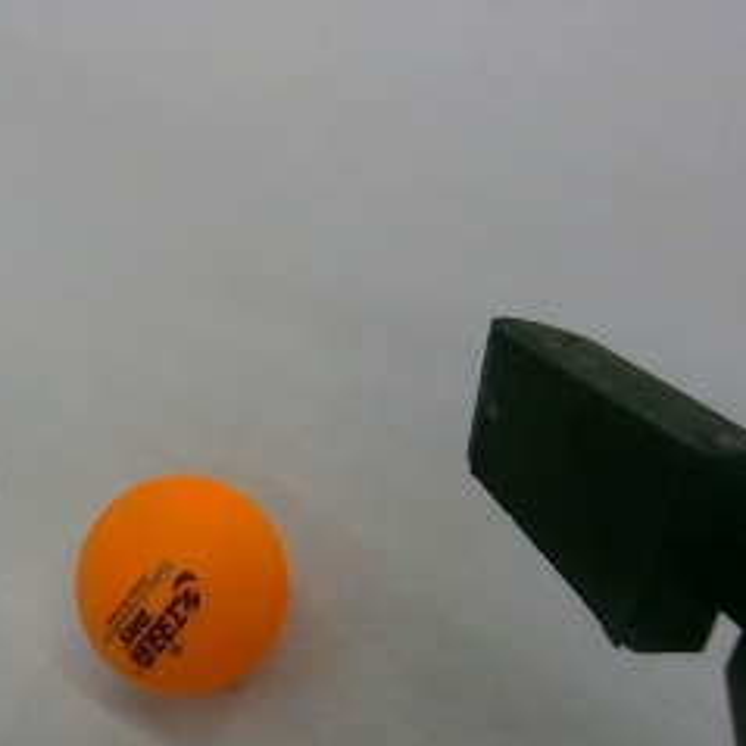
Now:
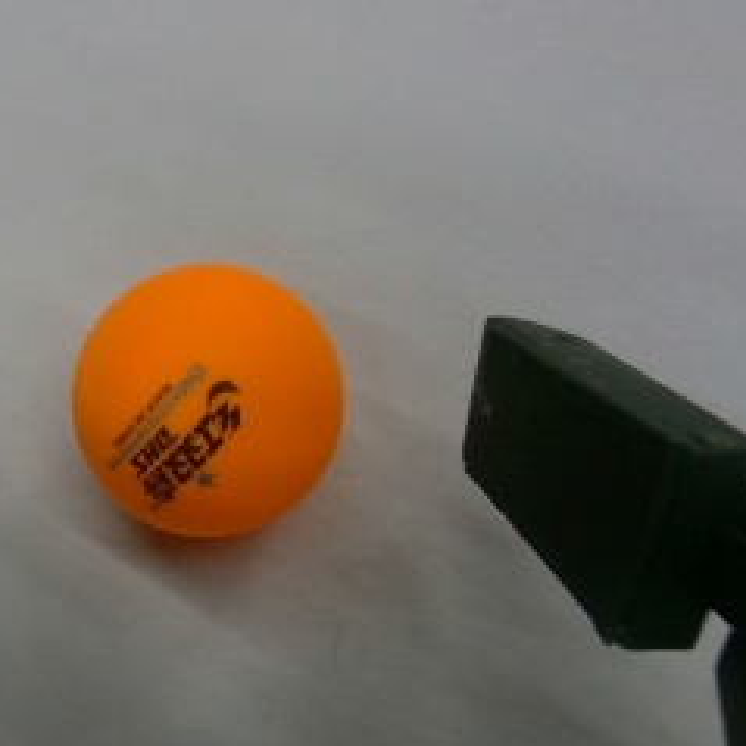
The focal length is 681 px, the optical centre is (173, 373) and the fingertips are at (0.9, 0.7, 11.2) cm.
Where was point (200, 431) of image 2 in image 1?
[169, 611]
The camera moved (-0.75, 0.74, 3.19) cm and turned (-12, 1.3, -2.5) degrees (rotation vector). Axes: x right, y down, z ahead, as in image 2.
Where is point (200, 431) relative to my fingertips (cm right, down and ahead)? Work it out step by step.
Match in image 1: (169, 611)
Lens distortion: small
With the camera's turn undone = (169, 611) rotated by (12, -1.3, 2.5) degrees = (147, 459)
Parallax in x = 147 - 200 = -53 px
Pixels from centre = 147 - 173 = -26 px
Depth = (focal length * move right - pixels from centre * move ahead) / parallax = (681 * (-0.75) - (-26) * 3.19) / (-53) = (-510.75 - (-82.94)) / (-53) = -427.81 / (-53) = 8.1 cm
Right of the camera = (x - centre x) * depth / focal length = (200 - 173) * 8.1 / 681 = 0.3 cm
Down from the camera = (y - centre y) * depth / focal length = (431 - 373) * 8.1 / 681 = 0.7 cm
Offset = (right, down, depth) - fingertips = (0.3, 0.7, 8.1) - (0.9, 0.7, 11.2) = (-0.6, 0.0, -3.1) cm
Between the fingers? maybe
